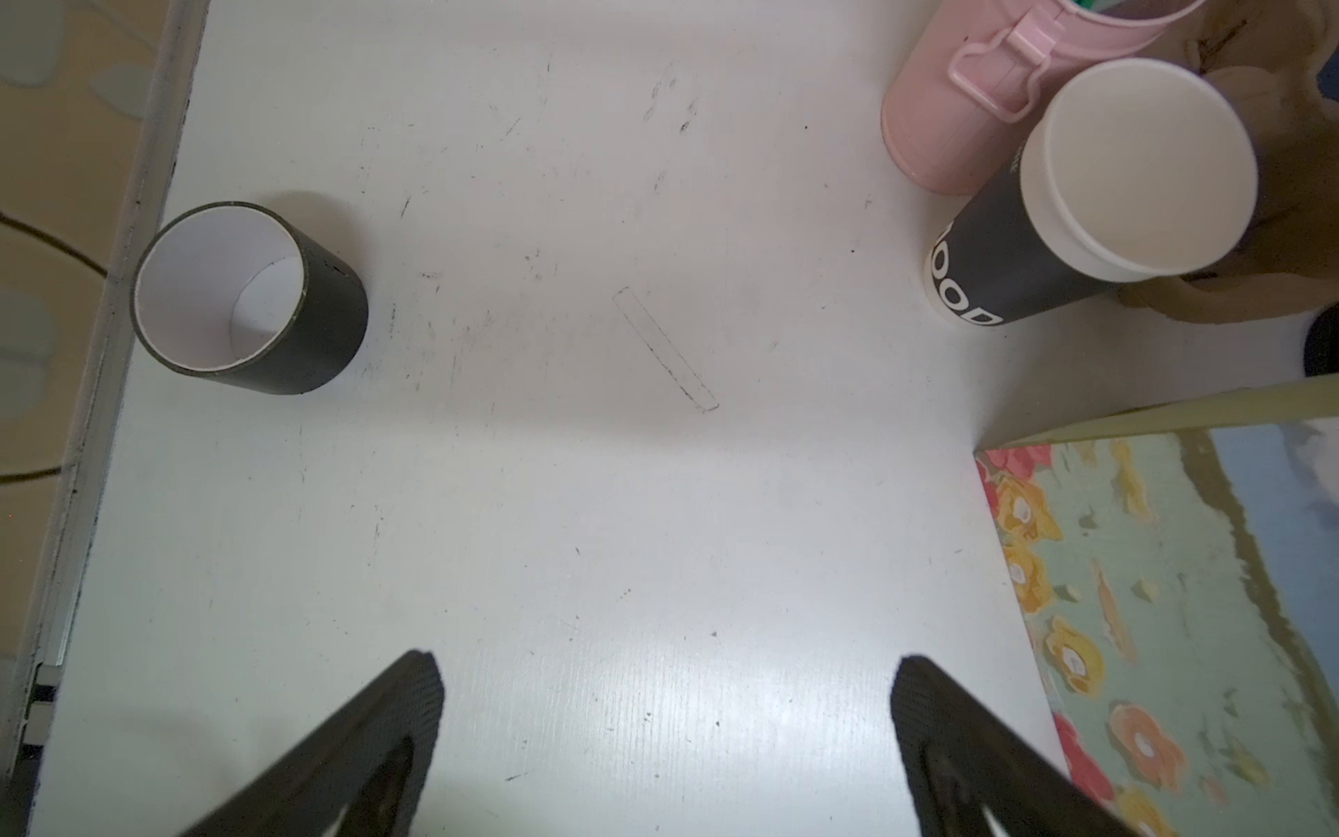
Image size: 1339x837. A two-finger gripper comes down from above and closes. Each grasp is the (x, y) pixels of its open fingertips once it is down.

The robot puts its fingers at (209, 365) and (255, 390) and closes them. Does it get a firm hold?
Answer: No

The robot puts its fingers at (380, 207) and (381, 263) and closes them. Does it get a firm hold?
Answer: No

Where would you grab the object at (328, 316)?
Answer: [[218, 403], [245, 352]]

